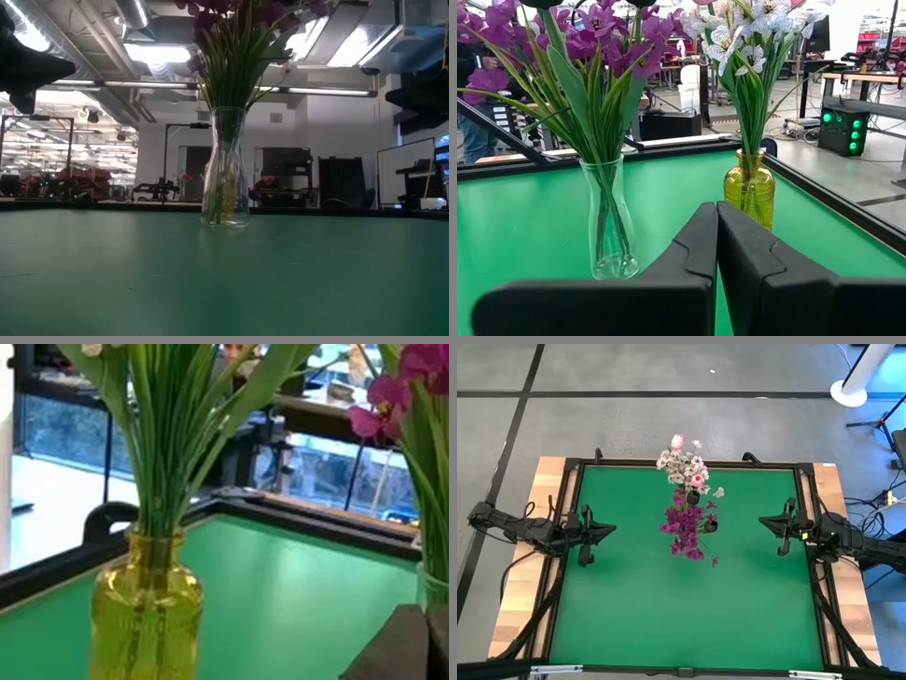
[request] What is the depth value of the yellow vase at 144,644?
[reply] 35.9 centimeters
[request] What is the depth value of the point at 266,555?
[reply] 70.8 centimeters
[request] What is the depth value of the point at 26,542?
[reply] 297.3 centimeters
[request] What is the depth value of the point at 336,402?
[reply] 123.3 centimeters
[request] What is the depth value of the point at 88,468?
[reply] 387.4 centimeters
[request] What is the depth value of the point at 411,464?
[reply] 27.8 centimeters
[request] Can you tell how far the point at 77,430 is from the camera?
[reply] 383.8 centimeters
